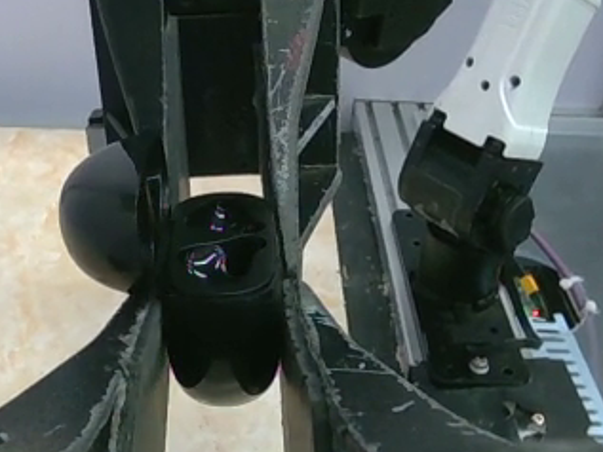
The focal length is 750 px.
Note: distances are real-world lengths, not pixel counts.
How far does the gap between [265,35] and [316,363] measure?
0.096m

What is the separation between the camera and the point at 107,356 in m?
0.100

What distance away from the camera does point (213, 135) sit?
221 millimetres

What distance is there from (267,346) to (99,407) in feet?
0.160

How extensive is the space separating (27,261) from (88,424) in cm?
56.1

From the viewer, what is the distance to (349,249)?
65.9 cm

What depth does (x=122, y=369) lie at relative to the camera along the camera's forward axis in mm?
97

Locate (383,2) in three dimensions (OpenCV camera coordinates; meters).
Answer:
(0.033, -0.092, 0.308)

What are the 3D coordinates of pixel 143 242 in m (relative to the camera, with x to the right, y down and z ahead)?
(-0.030, 0.003, 0.137)

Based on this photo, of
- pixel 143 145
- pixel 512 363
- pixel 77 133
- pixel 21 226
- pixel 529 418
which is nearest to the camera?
pixel 143 145

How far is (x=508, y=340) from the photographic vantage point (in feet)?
1.850

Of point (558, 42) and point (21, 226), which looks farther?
point (21, 226)

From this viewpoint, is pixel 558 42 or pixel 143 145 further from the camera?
pixel 558 42

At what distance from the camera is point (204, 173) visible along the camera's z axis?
226mm

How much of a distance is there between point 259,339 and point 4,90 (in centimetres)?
78.1

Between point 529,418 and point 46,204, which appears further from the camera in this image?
point 46,204

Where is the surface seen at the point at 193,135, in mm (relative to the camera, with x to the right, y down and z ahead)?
(-33, -27, 220)

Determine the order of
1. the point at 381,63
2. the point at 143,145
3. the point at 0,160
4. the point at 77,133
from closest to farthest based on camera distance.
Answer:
the point at 143,145 < the point at 381,63 < the point at 0,160 < the point at 77,133

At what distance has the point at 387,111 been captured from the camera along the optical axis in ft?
2.755

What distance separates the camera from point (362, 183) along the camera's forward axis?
74.2cm

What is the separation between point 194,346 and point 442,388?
0.432m

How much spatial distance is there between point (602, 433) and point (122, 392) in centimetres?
49.2

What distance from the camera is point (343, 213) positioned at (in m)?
0.698
